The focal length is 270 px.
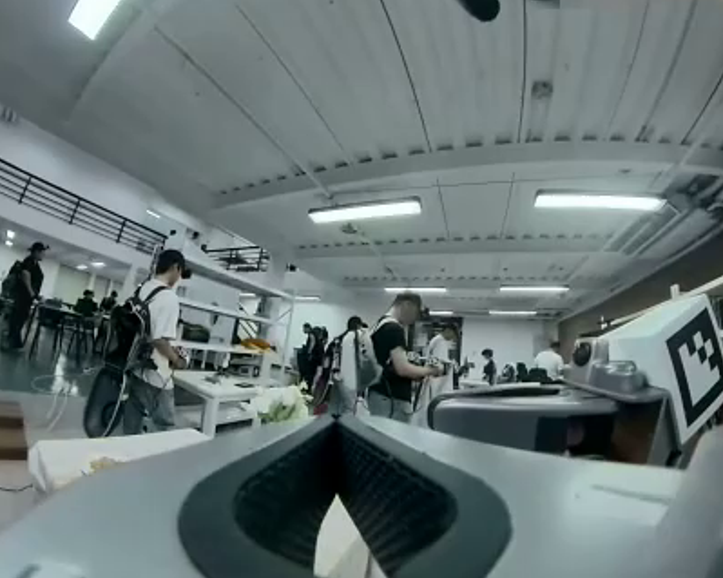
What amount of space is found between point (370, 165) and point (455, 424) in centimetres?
254.6

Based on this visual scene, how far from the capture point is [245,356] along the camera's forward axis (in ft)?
11.61

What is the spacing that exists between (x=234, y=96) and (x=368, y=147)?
46.36 inches

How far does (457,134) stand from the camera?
197.6 cm

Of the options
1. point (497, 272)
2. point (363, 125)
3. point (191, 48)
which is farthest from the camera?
point (497, 272)

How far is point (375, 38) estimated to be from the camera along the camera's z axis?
1.26 meters

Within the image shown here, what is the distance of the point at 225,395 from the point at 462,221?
3.25 meters

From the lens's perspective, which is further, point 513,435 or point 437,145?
point 437,145

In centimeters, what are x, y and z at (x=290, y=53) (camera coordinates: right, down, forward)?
(-41.5, -148.6, 135.6)

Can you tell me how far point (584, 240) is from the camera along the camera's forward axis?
11.014 feet

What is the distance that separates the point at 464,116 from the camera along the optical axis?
1.78 metres

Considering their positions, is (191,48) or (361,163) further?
(361,163)

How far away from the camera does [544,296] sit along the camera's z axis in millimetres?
4574

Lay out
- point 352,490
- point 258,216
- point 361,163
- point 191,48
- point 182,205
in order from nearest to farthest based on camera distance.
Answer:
point 352,490 < point 191,48 < point 361,163 < point 182,205 < point 258,216

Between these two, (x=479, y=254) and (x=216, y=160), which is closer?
(x=216, y=160)

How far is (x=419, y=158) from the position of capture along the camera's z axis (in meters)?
2.22

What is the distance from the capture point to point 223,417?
9.351ft

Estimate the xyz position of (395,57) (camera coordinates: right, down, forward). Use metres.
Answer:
(0.239, -1.420, 1.376)

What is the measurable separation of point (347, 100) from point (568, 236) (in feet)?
11.52

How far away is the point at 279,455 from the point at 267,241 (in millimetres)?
4330

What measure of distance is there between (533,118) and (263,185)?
2657 millimetres

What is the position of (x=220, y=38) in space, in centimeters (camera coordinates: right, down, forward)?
(-84.1, -155.9, 119.0)

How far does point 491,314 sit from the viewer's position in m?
4.76
